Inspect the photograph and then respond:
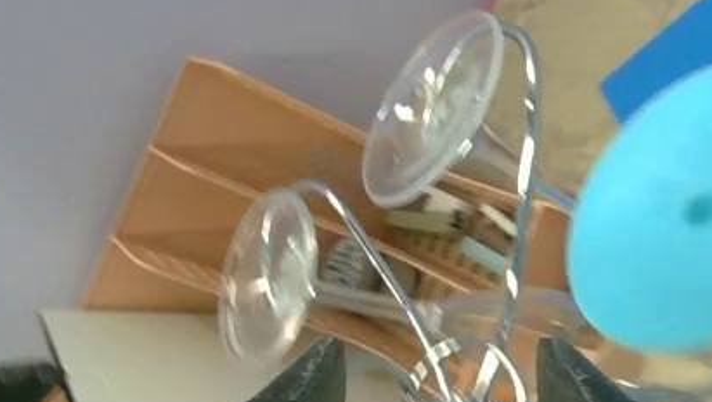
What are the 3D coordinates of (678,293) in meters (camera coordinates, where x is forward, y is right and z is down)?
(0.157, 0.071, 0.020)

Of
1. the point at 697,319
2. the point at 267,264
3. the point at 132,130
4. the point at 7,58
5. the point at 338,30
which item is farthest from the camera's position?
the point at 338,30

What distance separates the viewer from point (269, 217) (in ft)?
0.994

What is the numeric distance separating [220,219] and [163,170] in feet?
0.212

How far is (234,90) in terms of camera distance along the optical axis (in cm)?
65.1

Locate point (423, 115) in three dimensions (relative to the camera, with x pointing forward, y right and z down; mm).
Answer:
(257, 23, -28)

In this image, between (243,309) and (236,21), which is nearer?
(243,309)

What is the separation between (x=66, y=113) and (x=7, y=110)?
0.042 m

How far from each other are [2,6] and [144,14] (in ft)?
0.341

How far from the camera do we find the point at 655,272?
166mm

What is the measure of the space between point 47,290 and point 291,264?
43.5cm

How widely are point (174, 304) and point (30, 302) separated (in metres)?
0.112

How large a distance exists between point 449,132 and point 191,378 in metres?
0.393

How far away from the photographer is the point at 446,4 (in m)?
0.821

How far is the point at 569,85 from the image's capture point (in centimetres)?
68.1

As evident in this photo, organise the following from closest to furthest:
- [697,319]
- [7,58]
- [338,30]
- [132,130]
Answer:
1. [697,319]
2. [7,58]
3. [132,130]
4. [338,30]

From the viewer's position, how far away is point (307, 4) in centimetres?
73.8

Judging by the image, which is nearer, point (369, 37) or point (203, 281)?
point (203, 281)

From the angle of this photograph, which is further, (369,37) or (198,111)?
(369,37)

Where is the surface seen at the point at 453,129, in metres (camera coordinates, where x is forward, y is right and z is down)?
(0.242, 0.031, -0.023)

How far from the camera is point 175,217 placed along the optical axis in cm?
66.1

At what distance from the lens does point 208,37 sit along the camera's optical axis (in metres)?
0.693

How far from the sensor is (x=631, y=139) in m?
0.194
